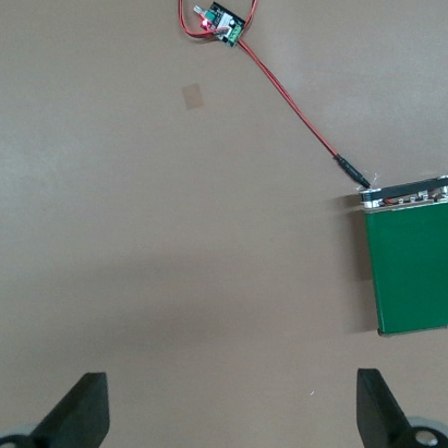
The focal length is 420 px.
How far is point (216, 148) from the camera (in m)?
0.554
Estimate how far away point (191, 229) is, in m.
0.569
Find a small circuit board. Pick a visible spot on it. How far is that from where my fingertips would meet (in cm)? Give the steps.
Where the fingertips would meet: at (235, 380), depth ≈ 16.4 cm
Small circuit board: at (218, 19), depth ≈ 52.1 cm
Forward = object depth - fingertip depth = 52.1 - 16.4 = 35.7 cm
Right of the fingertips ≈ -4.3 cm
Down from the fingertips ≈ -31.2 cm
Total distance = √(forward² + right² + down²) = √(35.7² + (-4.3)² + (-31.2)²) = 47.6 cm
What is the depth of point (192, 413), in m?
0.603
